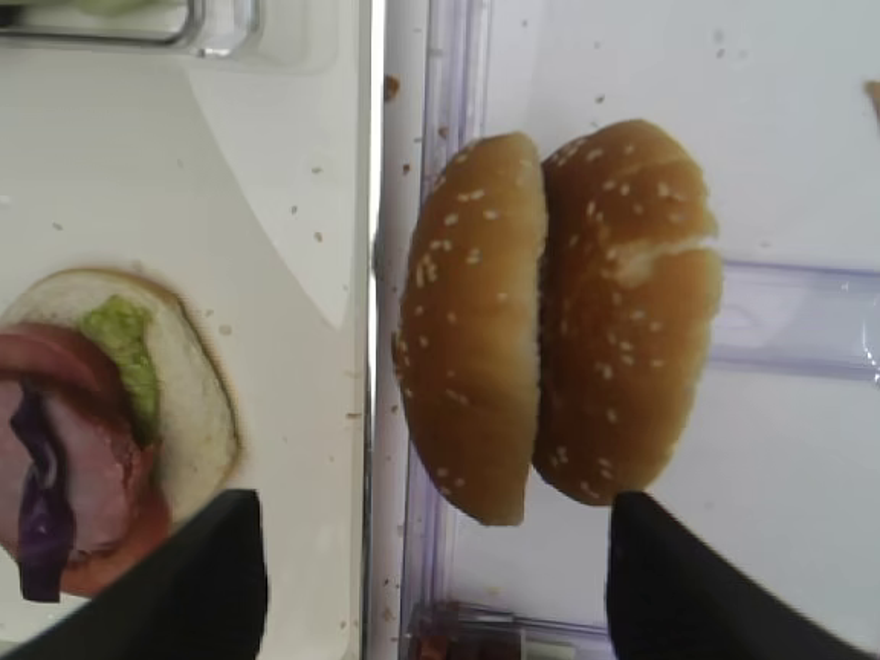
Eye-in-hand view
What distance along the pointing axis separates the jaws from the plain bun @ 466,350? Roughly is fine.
4 centimetres
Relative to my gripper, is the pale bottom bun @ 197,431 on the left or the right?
Left
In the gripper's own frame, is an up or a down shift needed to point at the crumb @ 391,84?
Up
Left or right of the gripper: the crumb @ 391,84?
Left
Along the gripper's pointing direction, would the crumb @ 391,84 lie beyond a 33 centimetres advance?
No
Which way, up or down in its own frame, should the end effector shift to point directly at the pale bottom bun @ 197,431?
Down
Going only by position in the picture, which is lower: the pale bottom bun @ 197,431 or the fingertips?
The fingertips
